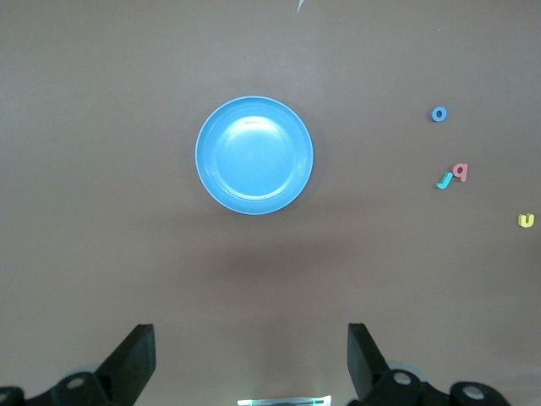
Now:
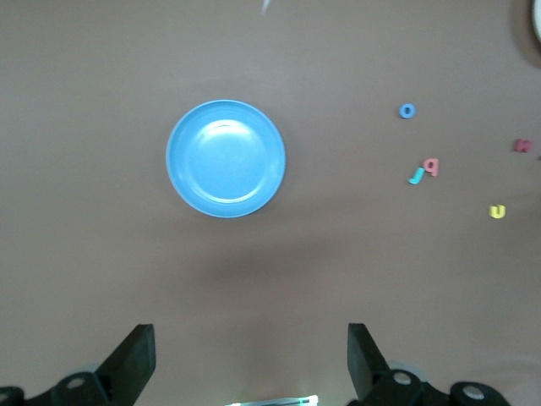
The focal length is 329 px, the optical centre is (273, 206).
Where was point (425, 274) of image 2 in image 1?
[447, 280]
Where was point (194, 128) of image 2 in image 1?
[224, 124]
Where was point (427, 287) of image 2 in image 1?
[448, 293]
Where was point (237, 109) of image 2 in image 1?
[268, 106]
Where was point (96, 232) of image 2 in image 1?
[121, 222]
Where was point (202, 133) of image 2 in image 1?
[231, 128]
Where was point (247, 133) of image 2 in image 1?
[275, 130]
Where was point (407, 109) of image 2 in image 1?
[438, 112]
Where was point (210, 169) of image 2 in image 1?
[237, 165]
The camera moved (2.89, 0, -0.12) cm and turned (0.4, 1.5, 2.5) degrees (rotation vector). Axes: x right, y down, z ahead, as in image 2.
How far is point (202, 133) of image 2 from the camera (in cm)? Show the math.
Same point in image 1: (231, 128)
Lens distortion: small
With the camera's turn undone = (231, 128) rotated by (-0.4, -1.5, -2.5) degrees = (219, 132)
Parallax in x = 219 - 202 = 17 px
Pixels from centre = 219 - 273 = -54 px
Depth = (focal length * move right - pixels from centre * move ahead) / parallax = (329 * 2.89 - (-54) * (-0.12)) / 17 = (950.81 - 6.48) / 17 = 944.33 / 17 = 55.5 cm
